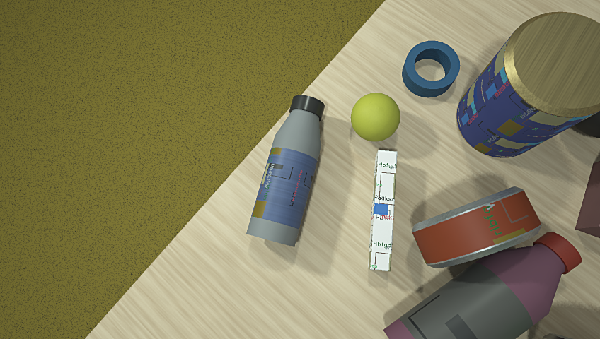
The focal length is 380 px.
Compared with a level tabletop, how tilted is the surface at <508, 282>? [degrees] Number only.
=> 22
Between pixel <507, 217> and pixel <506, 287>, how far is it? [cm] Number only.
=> 5.5
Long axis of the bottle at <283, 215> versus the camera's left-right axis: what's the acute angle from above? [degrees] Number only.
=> 75
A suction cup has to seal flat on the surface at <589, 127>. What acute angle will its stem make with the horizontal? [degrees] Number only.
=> 3
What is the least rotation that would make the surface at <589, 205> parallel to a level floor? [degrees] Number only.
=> 90
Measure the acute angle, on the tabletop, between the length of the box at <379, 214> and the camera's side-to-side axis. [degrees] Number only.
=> 84
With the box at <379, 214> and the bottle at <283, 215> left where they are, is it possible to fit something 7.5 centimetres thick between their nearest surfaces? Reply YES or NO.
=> NO
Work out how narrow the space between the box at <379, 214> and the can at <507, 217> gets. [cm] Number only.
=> 1.5
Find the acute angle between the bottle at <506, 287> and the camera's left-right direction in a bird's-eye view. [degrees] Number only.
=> 35
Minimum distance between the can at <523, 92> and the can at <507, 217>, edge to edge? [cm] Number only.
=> 3.5
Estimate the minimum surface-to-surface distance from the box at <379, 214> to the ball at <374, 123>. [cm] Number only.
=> 1.0
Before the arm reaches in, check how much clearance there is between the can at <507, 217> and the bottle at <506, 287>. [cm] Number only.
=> 0.5
